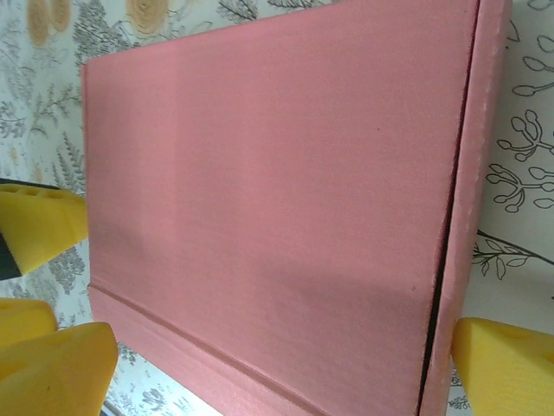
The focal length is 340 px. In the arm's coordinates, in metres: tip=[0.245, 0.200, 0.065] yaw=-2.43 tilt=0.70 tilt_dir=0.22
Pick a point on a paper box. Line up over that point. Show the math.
Paper box: pixel (286, 165)
Spot straight below the gripper: (316, 313)
Error right in the image ≈ -0.012 m
Error up in the image ≈ 0.047 m
Image right, in the arm's axes = (cos(yaw), sin(yaw)) = (cos(-2.43), sin(-2.43)) = (-0.757, -0.653)
Image up, in the arm's axes = (-sin(yaw), cos(yaw)) = (0.653, -0.757)
Move = error right · image right + error up · image up = -0.012 · (-0.757, -0.653) + 0.047 · (0.653, -0.757) = (0.040, -0.028) m
Target = tip + move = (0.245, 0.200) + (0.040, -0.028) = (0.285, 0.172) m
Distance to move = √(0.040² + (-0.028)²) = 0.049 m
Lined up to begin with (within 0.02 m)? 0.049 ≥ 0.02, so no
